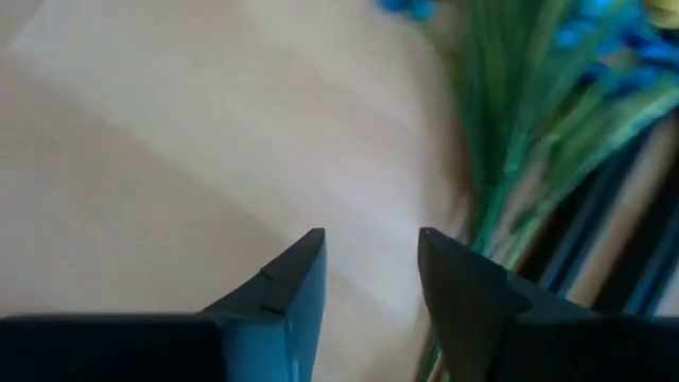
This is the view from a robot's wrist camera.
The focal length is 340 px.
Measured in 3D, the distance from the point at (246, 297) to the point at (125, 259) is 0.158 metres.
Seen from the camera, the point at (221, 189) lies at a depth of 0.195 metres.
The point at (246, 297) has a depth from the camera of 0.064 metres.
Measured from the camera, the point at (637, 66) is 0.189 metres away.
From the viewpoint of this photo, the point at (603, 70) is 0.187 metres away.
The camera is separated from the point at (125, 259) by 0.186 metres.
The point at (503, 47) has a depth from the camera of 0.191 metres.
In camera coordinates, the point at (359, 89) has a depth of 0.210 metres.
